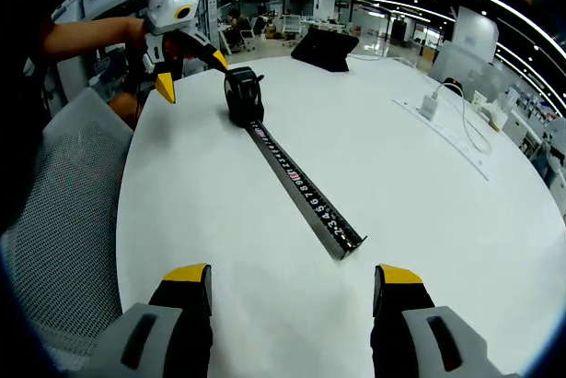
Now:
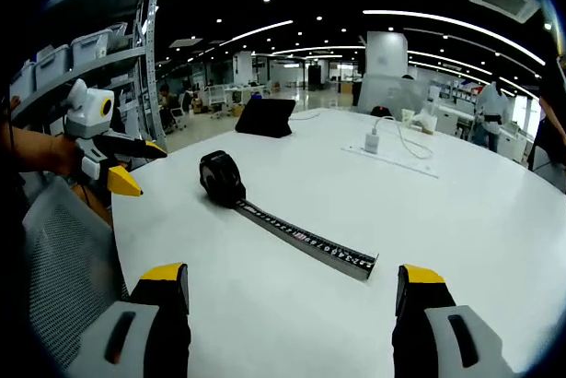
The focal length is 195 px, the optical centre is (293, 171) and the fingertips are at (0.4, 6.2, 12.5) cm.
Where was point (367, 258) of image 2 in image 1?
[353, 234]
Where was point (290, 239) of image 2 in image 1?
[283, 175]
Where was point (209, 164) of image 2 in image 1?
[230, 78]
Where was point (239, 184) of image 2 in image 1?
[259, 104]
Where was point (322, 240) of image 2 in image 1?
[315, 189]
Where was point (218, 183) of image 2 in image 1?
[234, 98]
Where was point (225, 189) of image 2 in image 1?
[239, 105]
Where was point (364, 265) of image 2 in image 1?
[345, 242]
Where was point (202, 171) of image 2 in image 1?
[225, 85]
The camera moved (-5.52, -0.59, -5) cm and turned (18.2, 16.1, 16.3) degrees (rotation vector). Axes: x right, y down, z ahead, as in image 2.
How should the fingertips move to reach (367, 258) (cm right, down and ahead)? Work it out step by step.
In image 1: (353, 234)
Lens distortion: too large to triangulate
Depth ≈ 20.1 cm
Right of the camera ≈ 8.7 cm
Down from the camera ≈ 10.1 cm
Offset = (right, down, depth) - fingertips = (8.7, 10.1, 20.1) - (0.4, 6.2, 12.5) = (8.3, 3.9, 7.6) cm
Would closing now pinch that exact spot? no
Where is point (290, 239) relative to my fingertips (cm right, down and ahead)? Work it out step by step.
In image 1: (283, 175)
Lens distortion: small
Without the rotation = (283, 175) rotated by (-18.2, -16.1, -16.3) degrees = (235, 253)
Parallax in x = 235 - 290 = -55 px
Pixels from centre = 235 - 293 = -58 px
Depth = (focal length × move right - pixels from centre × move ahead) / parallax = (195 × (-5.52) - (-58) × (-5)) / (-55) = (-1076.4 - 290) / (-55) = -1366.4 / (-55) = 24.8 cm
Right of the camera ≈ -0.4 cm
Down from the camera ≈ 9.0 cm
Offset = (right, down, depth) - fingertips = (-0.4, 9.0, 24.8) - (0.4, 6.2, 12.5) = (-0.8, 2.8, 12.3) cm
Would closing now pinch that exact spot? no
